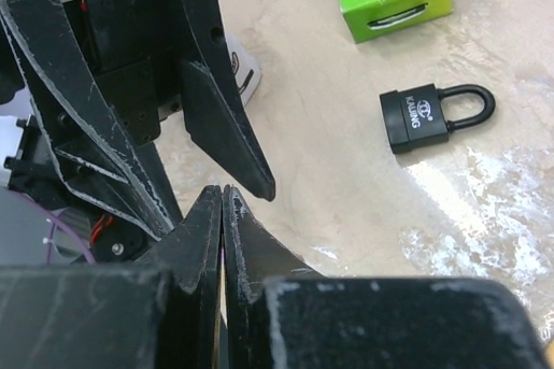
<question>Compared with 10 cm, is the black padlock wider?</question>
<answer>No.</answer>
<question>Camera stays still; the black padlock moves. Right or left to be horizontally centred?</question>
<answer>Left.</answer>
